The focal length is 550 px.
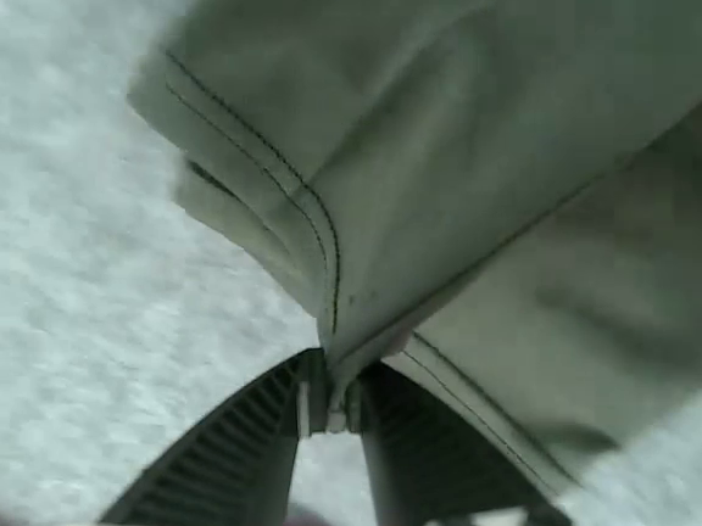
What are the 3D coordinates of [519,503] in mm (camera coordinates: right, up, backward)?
(25, -35, -80)

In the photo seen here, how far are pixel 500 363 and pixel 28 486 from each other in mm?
200

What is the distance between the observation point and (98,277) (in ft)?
0.636

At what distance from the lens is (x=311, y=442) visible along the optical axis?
0.206m

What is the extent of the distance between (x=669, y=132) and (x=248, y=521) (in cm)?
13.6

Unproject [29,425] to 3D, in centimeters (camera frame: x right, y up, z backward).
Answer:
(-12.7, -6.4, -21.9)

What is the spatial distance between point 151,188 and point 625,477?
19.2 cm

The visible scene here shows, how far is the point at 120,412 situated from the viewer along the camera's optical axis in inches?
8.32

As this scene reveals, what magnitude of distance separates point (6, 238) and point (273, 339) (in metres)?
0.099

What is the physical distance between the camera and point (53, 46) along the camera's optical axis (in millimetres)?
172

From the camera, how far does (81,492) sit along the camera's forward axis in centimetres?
22.7

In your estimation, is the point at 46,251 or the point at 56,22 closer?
the point at 56,22

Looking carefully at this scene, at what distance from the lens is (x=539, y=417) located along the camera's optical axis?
171 millimetres

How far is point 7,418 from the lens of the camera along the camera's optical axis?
8.64 inches

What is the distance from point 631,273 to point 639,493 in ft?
0.312

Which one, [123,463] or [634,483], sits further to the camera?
[123,463]

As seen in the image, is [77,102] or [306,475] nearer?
[77,102]

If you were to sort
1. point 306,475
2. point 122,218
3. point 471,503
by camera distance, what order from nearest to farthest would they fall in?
point 471,503
point 122,218
point 306,475

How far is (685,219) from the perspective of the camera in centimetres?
14.7

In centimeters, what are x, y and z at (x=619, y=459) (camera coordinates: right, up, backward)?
(9.5, -6.9, -19.3)

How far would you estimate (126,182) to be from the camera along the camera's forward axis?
0.182 meters

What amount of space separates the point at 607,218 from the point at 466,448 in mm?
87

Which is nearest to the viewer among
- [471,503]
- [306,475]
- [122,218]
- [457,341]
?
[471,503]
